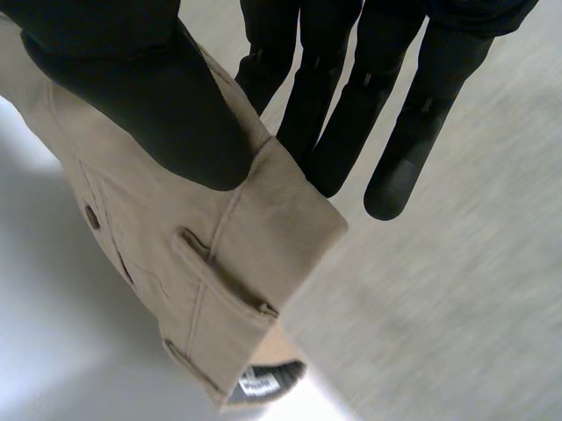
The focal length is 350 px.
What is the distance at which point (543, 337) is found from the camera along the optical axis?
50.3 centimetres

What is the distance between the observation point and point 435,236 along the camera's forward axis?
547 millimetres

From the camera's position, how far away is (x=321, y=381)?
583mm

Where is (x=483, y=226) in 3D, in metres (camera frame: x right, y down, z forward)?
(0.316, 0.029, 0.529)

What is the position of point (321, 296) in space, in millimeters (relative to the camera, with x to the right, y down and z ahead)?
(75, 153, 592)

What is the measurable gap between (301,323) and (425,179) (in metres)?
0.317

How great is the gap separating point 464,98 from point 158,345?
1.853ft

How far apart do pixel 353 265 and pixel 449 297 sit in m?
0.154

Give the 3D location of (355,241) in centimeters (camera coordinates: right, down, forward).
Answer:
(12.9, 5.7, 58.0)

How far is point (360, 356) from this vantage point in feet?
1.875

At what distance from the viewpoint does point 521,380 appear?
1.667 ft

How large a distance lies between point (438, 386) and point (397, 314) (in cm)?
12.5

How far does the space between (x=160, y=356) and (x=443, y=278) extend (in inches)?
16.79

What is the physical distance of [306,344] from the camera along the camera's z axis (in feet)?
1.955

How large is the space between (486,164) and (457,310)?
232 mm

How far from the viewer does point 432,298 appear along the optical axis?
0.546 meters

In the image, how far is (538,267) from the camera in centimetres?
50.8

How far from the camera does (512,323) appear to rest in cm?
51.4
